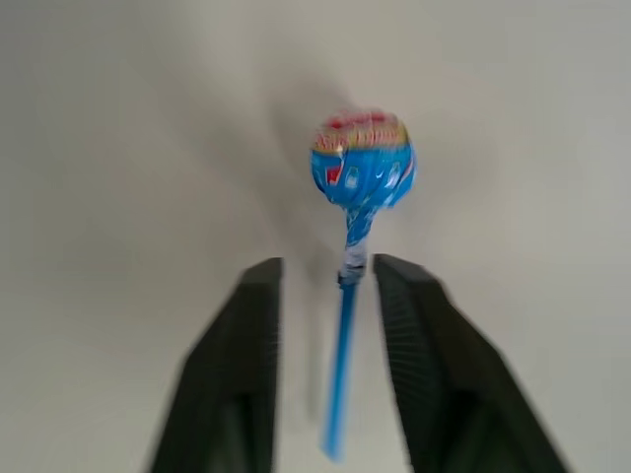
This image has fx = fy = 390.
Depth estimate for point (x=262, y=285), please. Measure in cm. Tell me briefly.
8.0 cm or so.
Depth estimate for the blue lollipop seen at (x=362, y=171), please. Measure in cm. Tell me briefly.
9.2 cm or so.
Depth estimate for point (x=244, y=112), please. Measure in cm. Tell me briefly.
11.4 cm or so.
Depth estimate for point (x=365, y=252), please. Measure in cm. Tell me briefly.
10.4 cm or so.
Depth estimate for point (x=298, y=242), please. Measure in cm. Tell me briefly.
11.1 cm or so.
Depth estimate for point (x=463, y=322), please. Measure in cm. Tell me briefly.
7.0 cm or so.
